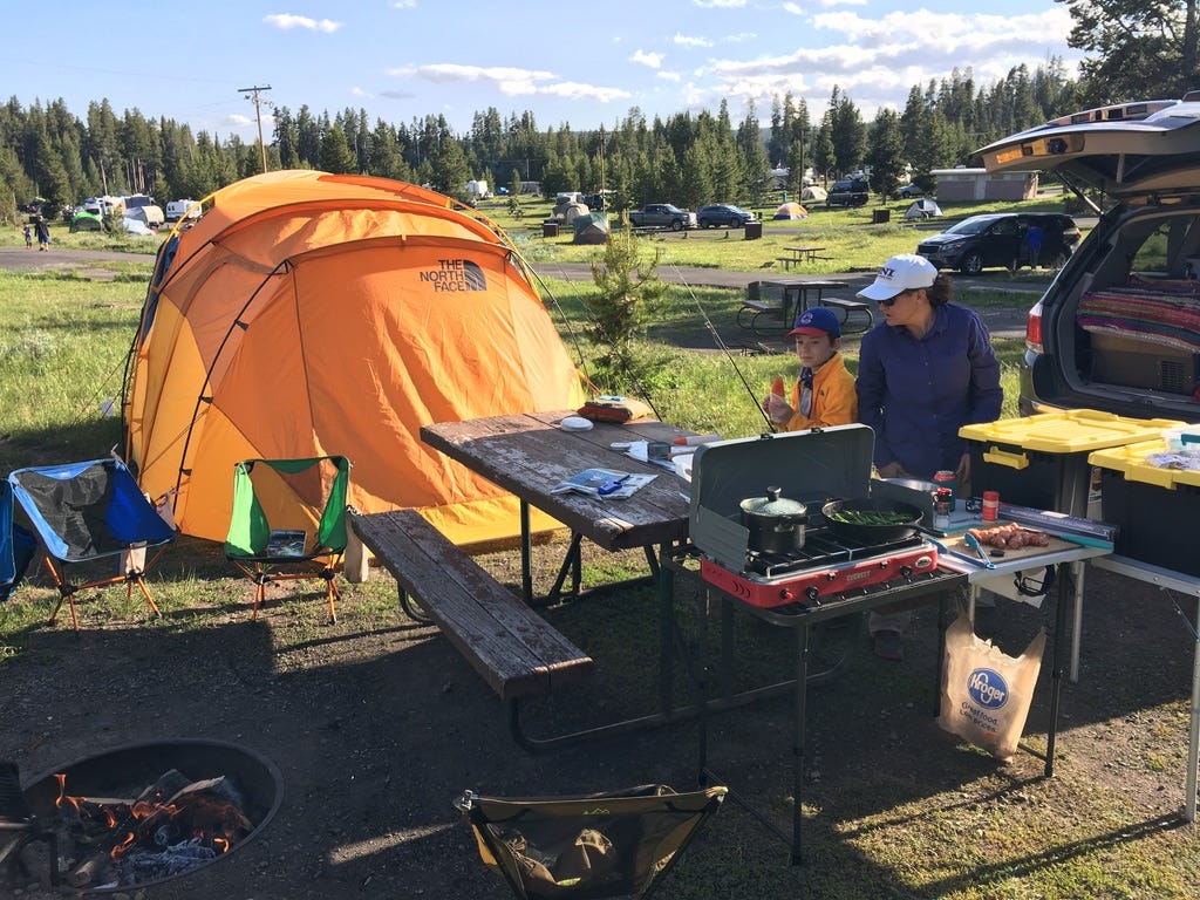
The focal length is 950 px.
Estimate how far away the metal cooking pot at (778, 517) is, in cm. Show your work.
Edges: (774, 486), (774, 555)
Actual size ≈ 20.8 cm
Apparent size = 555 - 486 = 69 px
Distance = focal length * actual size / apparent size = 950 * 20.8 / 69 = 286.4 cm
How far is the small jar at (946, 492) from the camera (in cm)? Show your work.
Edges: (945, 470), (945, 515)
Actual size ≈ 17.3 cm
Apparent size = 515 - 470 = 45 px
Distance = focal length * actual size / apparent size = 950 * 17.3 / 45 = 365.2 cm
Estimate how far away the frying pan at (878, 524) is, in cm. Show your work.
Edges: (822, 514), (922, 514)
Actual size ≈ 31.3 cm
Apparent size = 922 - 822 = 100 px
Distance = focal length * actual size / apparent size = 950 * 31.3 / 100 = 297.4 cm
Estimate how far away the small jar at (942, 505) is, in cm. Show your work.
Edges: (944, 486), (944, 530)
Actual size ≈ 15.9 cm
Apparent size = 530 - 486 = 44 px
Distance = focal length * actual size / apparent size = 950 * 15.9 / 44 = 343.3 cm
